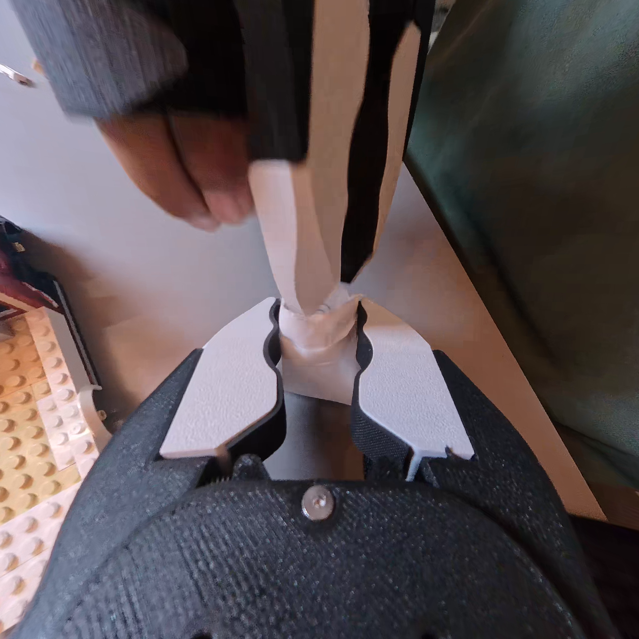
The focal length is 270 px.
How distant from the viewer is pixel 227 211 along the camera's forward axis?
79 millimetres

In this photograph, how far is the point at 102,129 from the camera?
67mm

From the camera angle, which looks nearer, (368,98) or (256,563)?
(256,563)

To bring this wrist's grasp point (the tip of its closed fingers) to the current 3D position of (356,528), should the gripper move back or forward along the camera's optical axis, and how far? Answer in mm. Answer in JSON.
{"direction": "back", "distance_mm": 98}

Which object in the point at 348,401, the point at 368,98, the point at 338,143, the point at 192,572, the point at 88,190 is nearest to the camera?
the point at 192,572

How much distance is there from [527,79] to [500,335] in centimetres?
15.6

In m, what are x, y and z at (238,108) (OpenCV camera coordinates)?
(-0.018, -0.046, 0.059)

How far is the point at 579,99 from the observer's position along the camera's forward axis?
0.139 m

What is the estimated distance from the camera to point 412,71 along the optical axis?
0.315 feet

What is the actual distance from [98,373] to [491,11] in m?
0.319

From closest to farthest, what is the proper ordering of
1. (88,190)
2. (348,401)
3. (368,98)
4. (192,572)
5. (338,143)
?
(192,572)
(338,143)
(368,98)
(348,401)
(88,190)

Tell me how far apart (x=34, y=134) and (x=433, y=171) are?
11.25 inches

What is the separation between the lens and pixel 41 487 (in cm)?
10.7

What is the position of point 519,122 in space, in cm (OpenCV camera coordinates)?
(12.1, -11.9, 16.2)

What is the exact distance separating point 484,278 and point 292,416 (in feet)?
0.562

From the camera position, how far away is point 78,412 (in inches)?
4.52

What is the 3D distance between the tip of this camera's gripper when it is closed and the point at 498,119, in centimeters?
16.8

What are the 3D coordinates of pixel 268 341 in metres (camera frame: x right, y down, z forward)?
(-0.018, 0.008, 0.097)

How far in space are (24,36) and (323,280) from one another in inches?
12.63

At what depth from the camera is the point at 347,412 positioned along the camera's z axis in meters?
0.158

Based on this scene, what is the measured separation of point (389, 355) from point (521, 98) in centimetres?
18.6

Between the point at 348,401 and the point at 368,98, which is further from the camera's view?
the point at 348,401

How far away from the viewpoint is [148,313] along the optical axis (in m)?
0.155

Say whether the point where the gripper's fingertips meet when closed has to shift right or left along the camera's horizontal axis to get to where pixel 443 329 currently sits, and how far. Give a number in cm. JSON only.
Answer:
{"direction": "right", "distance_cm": 8.8}

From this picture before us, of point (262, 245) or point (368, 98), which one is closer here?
point (368, 98)

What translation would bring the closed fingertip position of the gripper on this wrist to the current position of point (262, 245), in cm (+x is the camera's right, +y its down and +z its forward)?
(-3.9, -4.1, 3.9)

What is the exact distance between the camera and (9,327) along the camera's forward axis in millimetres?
122
